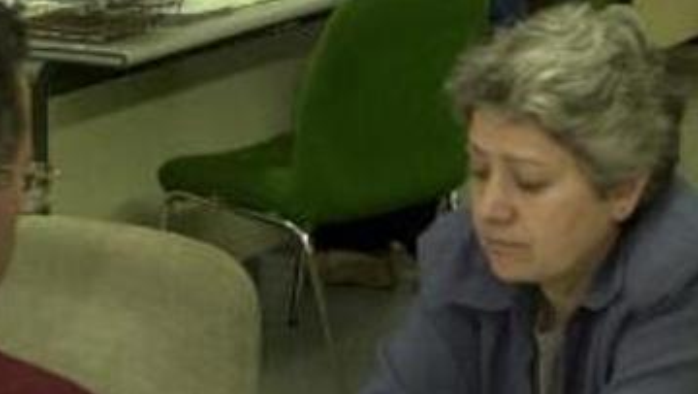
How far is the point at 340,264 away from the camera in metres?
6.13

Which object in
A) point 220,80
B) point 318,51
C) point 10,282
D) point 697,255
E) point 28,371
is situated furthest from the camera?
point 220,80

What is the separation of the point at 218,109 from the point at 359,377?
0.80 metres

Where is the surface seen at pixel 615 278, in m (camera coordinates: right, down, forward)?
(0.26, 0.08, 2.51)

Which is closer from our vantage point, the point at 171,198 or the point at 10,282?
the point at 10,282

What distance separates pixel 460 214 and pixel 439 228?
0.03 metres

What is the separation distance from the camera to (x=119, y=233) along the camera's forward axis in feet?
9.54

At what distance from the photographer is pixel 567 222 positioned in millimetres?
2516

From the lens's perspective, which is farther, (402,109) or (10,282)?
(402,109)

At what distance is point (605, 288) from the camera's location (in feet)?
8.27

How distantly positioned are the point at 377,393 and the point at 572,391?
0.20 metres

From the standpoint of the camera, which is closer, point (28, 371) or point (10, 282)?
point (28, 371)

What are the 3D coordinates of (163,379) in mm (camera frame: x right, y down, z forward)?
(-208, 205, 2845)

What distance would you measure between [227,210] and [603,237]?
111 inches

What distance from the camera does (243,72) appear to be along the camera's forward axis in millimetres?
5874

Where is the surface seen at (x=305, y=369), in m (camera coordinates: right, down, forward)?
(-0.09, 0.37, 5.40)

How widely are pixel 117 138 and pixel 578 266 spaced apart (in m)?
2.99

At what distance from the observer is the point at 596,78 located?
253cm

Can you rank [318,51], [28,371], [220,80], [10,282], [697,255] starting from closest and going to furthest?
[28,371]
[697,255]
[10,282]
[318,51]
[220,80]

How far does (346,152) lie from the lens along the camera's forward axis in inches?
198

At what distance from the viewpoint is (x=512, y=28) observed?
2.63 m

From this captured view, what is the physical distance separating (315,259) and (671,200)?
3.17 m

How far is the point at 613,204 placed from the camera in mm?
2536
